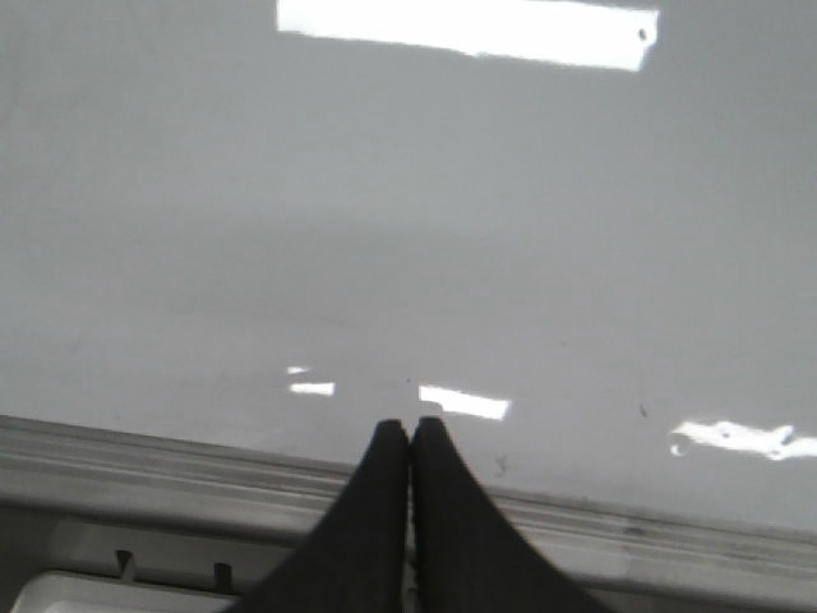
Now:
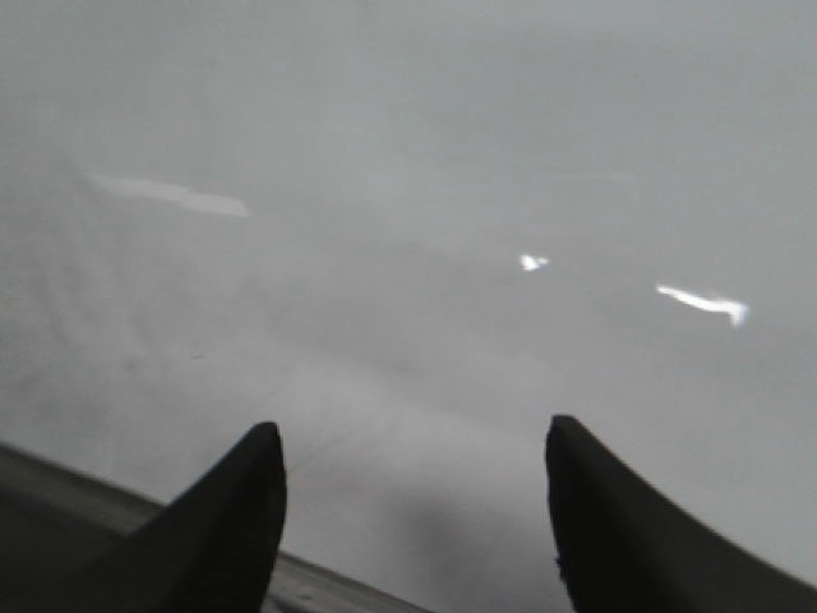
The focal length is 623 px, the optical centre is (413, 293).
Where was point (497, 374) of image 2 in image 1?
[136, 39]
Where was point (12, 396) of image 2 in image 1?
out of view
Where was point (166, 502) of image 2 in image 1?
out of view
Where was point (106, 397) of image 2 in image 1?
out of view
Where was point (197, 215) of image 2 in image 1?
out of view
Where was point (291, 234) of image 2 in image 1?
out of view
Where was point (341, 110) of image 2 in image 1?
out of view
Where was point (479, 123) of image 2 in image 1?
out of view
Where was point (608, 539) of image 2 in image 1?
on the gripper
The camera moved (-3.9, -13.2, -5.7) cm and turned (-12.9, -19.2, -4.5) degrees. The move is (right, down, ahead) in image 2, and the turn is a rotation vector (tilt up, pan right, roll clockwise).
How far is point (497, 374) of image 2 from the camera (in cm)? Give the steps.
In image 1: (136, 39)
Lens distortion: small
Corrected for the turn = (136, 39) rotated by (12.9, 19.2, 4.5) degrees = (369, -128)
Shift in y = -128 - 374 = -502 px
Pixels from centre = -128 - 293 = -421 px
Depth = (focal length * move down - pixels from centre * move ahead) / shift = (623 * (-13.2) - (-421) * (-5.7)) / (-502) = (-8223.6 - 2399.7) / (-502) = -10623.3 / (-502) = 21.2 cm
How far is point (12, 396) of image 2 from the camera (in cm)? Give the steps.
In image 1: out of view, so can't triangulate
Estimated depth ~ 28.0 cm
